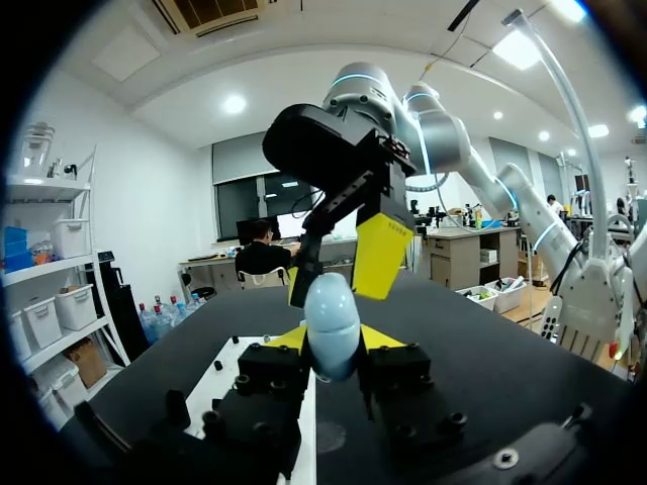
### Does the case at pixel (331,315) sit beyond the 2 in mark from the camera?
Yes.

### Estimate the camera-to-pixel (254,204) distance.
118.9 in.

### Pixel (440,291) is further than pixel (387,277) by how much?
14.0 in.

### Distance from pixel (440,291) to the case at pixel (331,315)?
18.0 in.

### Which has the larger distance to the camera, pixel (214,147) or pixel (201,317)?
Pixel (214,147).

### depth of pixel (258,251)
61.2 in.

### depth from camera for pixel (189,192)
100.4 in.

